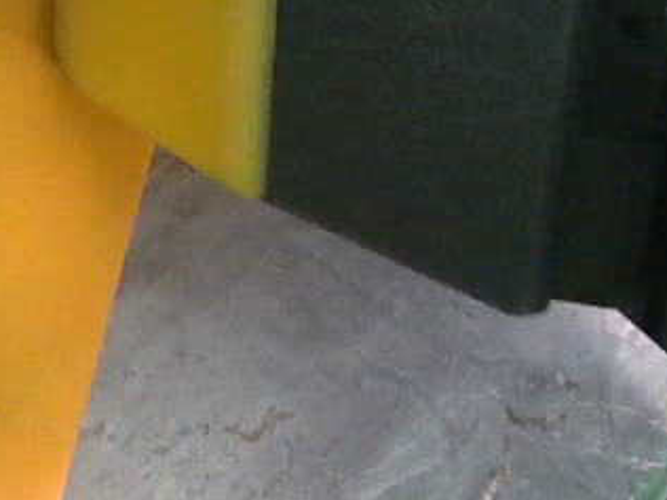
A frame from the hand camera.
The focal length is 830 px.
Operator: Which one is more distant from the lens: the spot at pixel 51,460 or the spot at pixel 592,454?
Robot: It would be the spot at pixel 592,454.
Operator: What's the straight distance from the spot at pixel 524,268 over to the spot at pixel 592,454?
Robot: Roughly 7.5 inches.
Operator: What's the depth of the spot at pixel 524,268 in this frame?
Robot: Maybe 3.6 inches.
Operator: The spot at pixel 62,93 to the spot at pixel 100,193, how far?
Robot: Around 0.6 inches.
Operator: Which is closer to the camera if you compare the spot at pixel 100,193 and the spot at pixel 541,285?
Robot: It looks like the spot at pixel 541,285 is nearer.
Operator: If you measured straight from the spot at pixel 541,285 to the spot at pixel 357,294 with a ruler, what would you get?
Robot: 3.0 inches or so.
